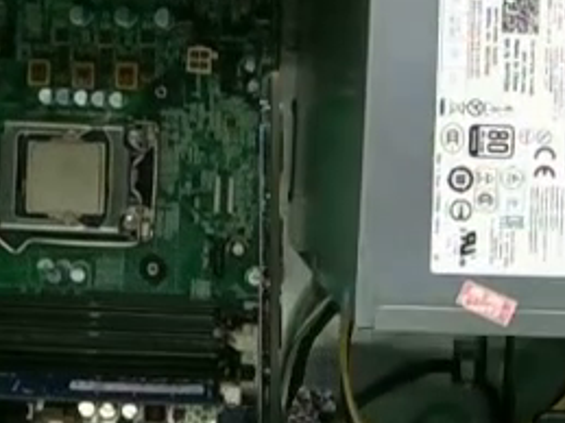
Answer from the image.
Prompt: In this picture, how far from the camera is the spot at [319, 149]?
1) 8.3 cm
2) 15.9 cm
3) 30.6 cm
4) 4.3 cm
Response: 3

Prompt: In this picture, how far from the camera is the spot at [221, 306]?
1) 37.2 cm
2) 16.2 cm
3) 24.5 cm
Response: 1

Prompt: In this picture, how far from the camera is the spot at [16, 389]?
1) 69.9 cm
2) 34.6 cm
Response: 2

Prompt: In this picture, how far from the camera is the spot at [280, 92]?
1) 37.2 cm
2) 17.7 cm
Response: 1

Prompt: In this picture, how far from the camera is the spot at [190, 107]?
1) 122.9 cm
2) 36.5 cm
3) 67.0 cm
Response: 2

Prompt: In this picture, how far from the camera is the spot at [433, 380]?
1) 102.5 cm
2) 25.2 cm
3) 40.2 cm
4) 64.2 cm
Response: 3

